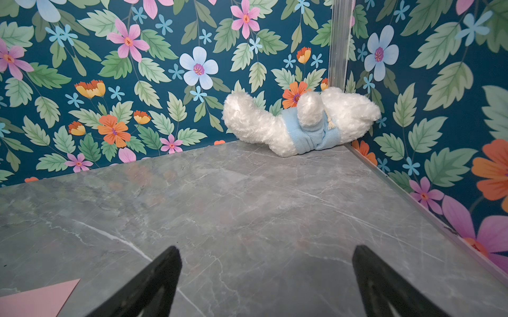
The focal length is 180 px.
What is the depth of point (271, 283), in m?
0.198
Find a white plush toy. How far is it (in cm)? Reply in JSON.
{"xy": [332, 117], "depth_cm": 33.8}
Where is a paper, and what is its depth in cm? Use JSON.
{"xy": [51, 294], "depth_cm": 21.9}
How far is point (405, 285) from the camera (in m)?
0.067
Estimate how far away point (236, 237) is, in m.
0.250
